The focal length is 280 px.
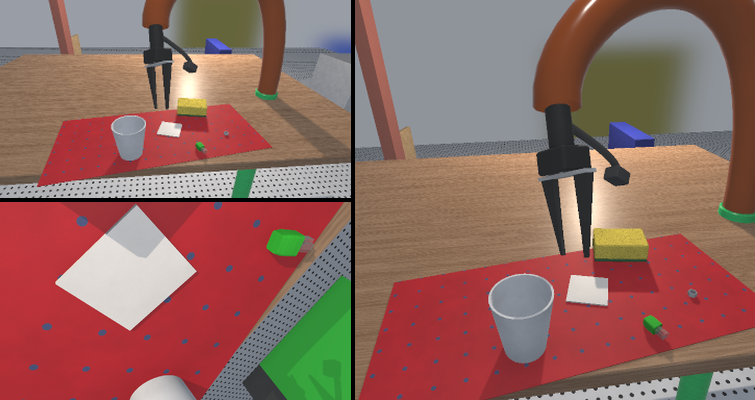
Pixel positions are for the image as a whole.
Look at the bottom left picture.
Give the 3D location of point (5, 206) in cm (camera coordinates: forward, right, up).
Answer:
(14.0, -8.4, 4.7)

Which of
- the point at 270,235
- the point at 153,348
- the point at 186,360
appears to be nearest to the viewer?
the point at 270,235

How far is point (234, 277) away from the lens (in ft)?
0.759

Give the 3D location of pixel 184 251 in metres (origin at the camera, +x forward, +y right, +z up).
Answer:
(0.197, 0.006, 0.035)

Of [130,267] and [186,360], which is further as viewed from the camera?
[186,360]

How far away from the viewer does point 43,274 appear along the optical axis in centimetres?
16.8

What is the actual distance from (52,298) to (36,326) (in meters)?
0.024

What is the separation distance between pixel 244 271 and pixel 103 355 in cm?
13.2

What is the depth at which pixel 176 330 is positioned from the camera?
243 mm

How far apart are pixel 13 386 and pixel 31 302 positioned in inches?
3.07

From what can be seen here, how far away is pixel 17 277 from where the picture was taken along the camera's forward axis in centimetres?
16.3

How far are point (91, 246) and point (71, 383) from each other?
123mm

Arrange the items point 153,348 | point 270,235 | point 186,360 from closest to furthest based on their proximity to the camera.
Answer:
point 270,235
point 153,348
point 186,360

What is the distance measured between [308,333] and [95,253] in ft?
6.172

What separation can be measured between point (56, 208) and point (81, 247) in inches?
1.03

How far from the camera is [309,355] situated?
1762 mm

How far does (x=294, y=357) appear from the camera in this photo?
1835mm

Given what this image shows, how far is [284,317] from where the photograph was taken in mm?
1787

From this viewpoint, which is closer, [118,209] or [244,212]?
[118,209]

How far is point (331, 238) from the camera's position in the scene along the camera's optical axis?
0.823 feet

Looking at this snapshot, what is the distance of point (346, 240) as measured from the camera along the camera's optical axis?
5.157 feet

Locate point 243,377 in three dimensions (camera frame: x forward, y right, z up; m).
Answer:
(2.048, 0.494, -0.554)
